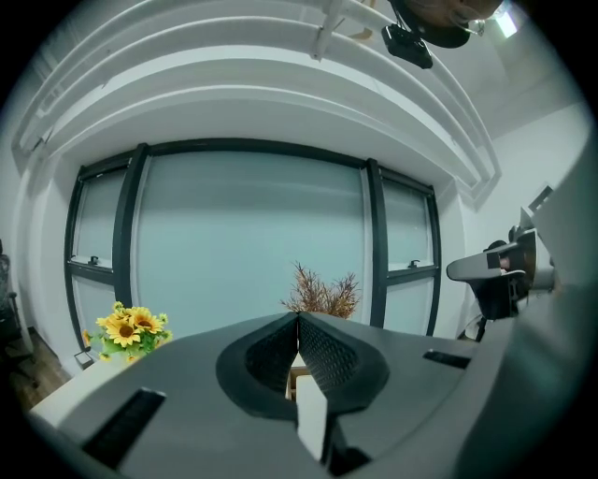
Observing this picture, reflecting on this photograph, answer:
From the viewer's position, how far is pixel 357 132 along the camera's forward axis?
0.674m

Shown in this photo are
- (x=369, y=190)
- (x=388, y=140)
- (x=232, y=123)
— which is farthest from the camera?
(x=369, y=190)

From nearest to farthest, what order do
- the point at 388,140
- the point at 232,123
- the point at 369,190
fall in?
the point at 232,123
the point at 388,140
the point at 369,190

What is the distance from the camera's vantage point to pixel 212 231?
71.0 cm

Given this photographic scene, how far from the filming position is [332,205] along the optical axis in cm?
89.3

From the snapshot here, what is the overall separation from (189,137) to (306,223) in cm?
91.9

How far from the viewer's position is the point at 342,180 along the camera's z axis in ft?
3.054

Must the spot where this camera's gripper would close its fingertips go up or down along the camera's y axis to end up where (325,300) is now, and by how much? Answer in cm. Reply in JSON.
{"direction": "down", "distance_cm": 10.2}

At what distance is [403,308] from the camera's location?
989 millimetres

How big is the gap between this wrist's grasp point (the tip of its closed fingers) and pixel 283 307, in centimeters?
74.2

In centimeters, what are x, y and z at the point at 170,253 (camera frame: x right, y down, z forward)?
(-72.0, 6.5, 64.1)

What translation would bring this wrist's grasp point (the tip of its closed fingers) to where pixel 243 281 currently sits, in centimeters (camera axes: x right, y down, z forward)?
(-30.5, 16.3, 62.1)

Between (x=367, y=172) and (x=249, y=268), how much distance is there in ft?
3.472

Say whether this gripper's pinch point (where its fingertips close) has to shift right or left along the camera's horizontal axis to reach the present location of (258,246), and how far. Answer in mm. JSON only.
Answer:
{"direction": "left", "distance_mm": 226}

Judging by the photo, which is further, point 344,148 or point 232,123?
point 344,148

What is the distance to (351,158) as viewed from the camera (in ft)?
2.988

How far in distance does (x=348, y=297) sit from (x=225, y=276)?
64.7 cm

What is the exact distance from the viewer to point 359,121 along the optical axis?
1.974 feet

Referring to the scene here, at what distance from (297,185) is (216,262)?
25.77 inches

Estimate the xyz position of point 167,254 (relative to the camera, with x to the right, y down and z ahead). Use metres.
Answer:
(-0.739, 0.071, 0.636)

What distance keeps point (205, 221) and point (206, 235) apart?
0.264 ft

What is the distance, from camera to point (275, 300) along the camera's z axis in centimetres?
76.2

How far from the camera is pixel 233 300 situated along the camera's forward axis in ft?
2.321

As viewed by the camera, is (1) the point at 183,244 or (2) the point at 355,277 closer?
(1) the point at 183,244

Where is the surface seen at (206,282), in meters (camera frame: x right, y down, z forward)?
(-0.501, 0.222, 0.681)

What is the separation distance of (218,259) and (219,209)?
28.2cm
